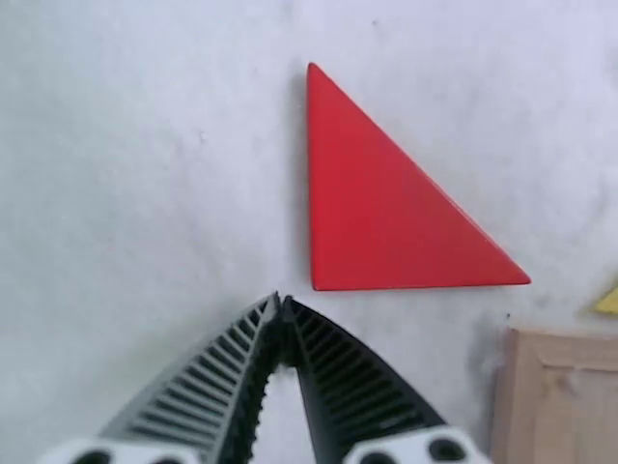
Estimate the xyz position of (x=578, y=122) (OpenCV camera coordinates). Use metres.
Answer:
(0.089, -0.036, 0.144)

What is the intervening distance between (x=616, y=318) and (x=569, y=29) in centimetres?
9.6

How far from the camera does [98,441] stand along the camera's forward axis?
0.07 m

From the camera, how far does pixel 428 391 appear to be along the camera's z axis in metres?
0.14

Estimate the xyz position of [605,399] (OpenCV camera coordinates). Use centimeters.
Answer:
(9.6, 5.4, 14.0)

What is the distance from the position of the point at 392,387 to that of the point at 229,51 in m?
0.11

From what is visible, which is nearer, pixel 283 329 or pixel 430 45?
pixel 283 329

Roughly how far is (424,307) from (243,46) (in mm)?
98

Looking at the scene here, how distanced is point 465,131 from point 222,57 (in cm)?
8.0

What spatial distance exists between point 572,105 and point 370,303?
3.65 inches

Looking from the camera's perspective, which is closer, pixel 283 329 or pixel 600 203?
pixel 283 329

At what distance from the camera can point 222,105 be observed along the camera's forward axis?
0.13 m

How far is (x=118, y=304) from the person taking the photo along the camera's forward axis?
0.425ft

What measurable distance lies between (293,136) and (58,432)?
0.366 feet

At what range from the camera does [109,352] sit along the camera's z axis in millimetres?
129

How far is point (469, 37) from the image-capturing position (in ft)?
0.46

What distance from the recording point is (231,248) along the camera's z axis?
0.435ft

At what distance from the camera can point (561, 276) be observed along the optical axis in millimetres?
142

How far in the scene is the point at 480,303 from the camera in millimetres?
140

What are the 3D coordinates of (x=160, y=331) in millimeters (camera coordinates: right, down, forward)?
(-44, 30, 130)
